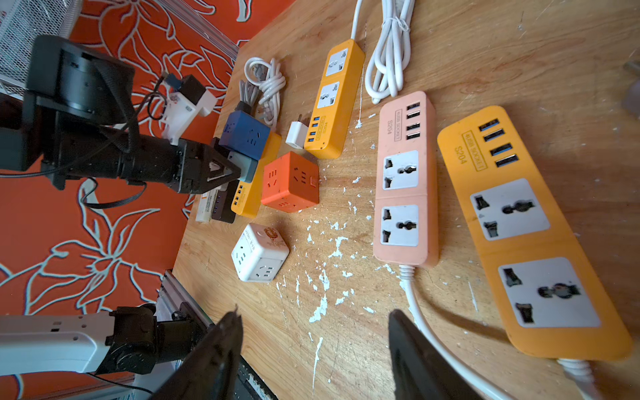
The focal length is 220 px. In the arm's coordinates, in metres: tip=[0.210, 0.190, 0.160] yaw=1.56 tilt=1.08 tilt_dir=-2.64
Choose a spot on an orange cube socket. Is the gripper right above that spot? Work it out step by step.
Orange cube socket: at (291, 181)
Where the gripper would land: (429, 313)
Offset right in the picture ≈ -0.125 m
Offset up in the picture ≈ 0.141 m
Picture right, in the arm's axes = (cos(yaw), sin(yaw)) = (cos(1.56), sin(1.56)) = (0.011, 1.000)
Picture up, in the arm's axes = (-sin(yaw), cos(yaw)) = (-1.000, 0.011)
Move = offset right × picture right + offset up × picture up = -0.125 × (0.011, 1.000) + 0.141 × (-1.000, 0.011) = (-0.142, -0.123) m
New position = tip + move = (0.210, 0.190) + (-0.142, -0.123) = (0.068, 0.067) m
Distance to move = √((-0.142)² + (-0.123)²) = 0.188 m
Lined up (within 0.02 m)? 0.188 ≥ 0.02, so no
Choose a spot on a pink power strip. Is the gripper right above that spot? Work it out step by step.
Pink power strip: at (403, 179)
Where the gripper would land: (429, 313)
Offset right in the picture ≈ 0.007 m (measured parallel to the ground, though from here the point appears left of the landing spot)
Offset up in the picture ≈ 0.107 m
Picture right, in the arm's axes = (cos(yaw), sin(yaw)) = (cos(1.56), sin(1.56)) = (0.011, 1.000)
Picture up, in the arm's axes = (-sin(yaw), cos(yaw)) = (-1.000, 0.011)
Move = offset right × picture right + offset up × picture up = 0.007 × (0.011, 1.000) + 0.107 × (-1.000, 0.011) = (-0.107, 0.008) m
New position = tip + move = (0.210, 0.190) + (-0.107, 0.008) = (0.103, 0.198) m
Distance to move = √((-0.107)² + 0.008²) = 0.107 m
Lined up (within 0.02 m)? 0.107 ≥ 0.02, so no
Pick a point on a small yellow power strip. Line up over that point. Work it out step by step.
Small yellow power strip: at (254, 188)
Where the gripper would land: (429, 313)
Offset right in the picture ≈ -0.257 m
Offset up in the picture ≈ 0.183 m
Picture right, in the arm's axes = (cos(yaw), sin(yaw)) = (cos(1.56), sin(1.56)) = (0.011, 1.000)
Picture up, in the arm's axes = (-sin(yaw), cos(yaw)) = (-1.000, 0.011)
Move = offset right × picture right + offset up × picture up = -0.257 × (0.011, 1.000) + 0.183 × (-1.000, 0.011) = (-0.186, -0.255) m
New position = tip + move = (0.210, 0.190) + (-0.186, -0.255) = (0.024, -0.065) m
Distance to move = √((-0.186)² + (-0.255)²) = 0.316 m
Lined up before the move (within 0.02 m)? 0.316 ≥ 0.02, so no
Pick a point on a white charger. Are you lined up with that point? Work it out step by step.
White charger: at (296, 134)
Where the gripper would land: (429, 313)
Offset right in the picture ≈ -0.149 m
Offset up in the picture ≈ 0.238 m
Picture right, in the arm's axes = (cos(yaw), sin(yaw)) = (cos(1.56), sin(1.56)) = (0.011, 1.000)
Picture up, in the arm's axes = (-sin(yaw), cos(yaw)) = (-1.000, 0.011)
Move = offset right × picture right + offset up × picture up = -0.149 × (0.011, 1.000) + 0.238 × (-1.000, 0.011) = (-0.240, -0.146) m
New position = tip + move = (0.210, 0.190) + (-0.240, -0.146) = (-0.030, 0.044) m
Distance to move = √((-0.240)² + (-0.146)²) = 0.281 m
Lined up (within 0.02 m)? 0.281 ≥ 0.02, so no
